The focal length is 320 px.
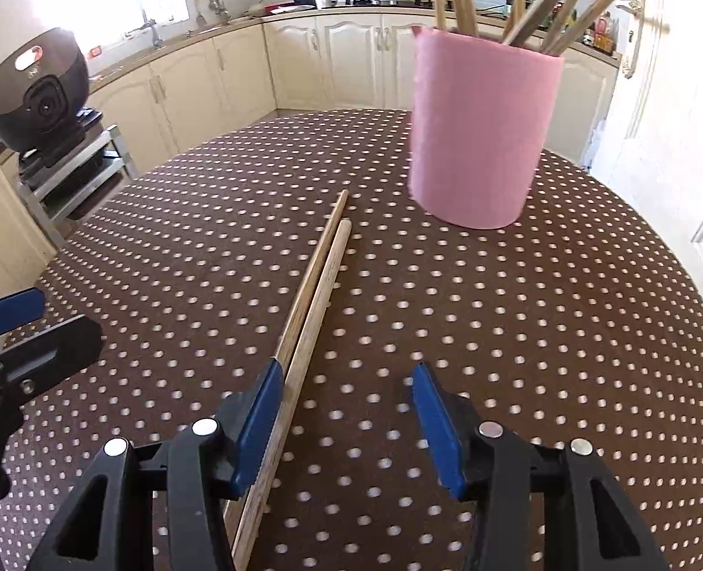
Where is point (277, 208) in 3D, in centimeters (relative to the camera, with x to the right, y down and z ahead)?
(-4.7, -4.9, 19.8)

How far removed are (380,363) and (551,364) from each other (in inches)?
3.13

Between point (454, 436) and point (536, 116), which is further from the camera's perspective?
point (536, 116)

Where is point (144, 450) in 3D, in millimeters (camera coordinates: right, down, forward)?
(-56, 44, 64)

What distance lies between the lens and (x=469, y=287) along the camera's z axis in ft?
0.497

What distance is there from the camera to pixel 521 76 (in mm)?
100

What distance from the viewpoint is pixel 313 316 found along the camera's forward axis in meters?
0.140

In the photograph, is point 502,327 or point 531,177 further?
point 531,177

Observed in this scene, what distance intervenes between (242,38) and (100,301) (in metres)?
1.947

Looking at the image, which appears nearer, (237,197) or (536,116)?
(536,116)

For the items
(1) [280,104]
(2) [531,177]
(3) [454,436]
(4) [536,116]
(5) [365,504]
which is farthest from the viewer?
(1) [280,104]

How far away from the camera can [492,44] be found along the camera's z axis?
0.304 feet

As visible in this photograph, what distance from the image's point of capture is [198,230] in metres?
0.194

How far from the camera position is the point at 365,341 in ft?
0.452

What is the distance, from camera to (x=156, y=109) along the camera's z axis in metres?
1.133

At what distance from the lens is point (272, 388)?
0.328ft

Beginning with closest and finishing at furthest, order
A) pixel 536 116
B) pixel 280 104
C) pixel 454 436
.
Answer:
pixel 454 436 < pixel 536 116 < pixel 280 104

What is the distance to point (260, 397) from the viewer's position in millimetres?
90

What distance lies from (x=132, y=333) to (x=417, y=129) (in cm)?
18.9

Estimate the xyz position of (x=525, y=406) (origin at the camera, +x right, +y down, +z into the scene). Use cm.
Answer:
(7.3, 5.0, 11.2)

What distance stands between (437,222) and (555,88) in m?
0.105

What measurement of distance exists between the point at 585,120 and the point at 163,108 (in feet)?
6.684

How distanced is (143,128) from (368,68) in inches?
47.09
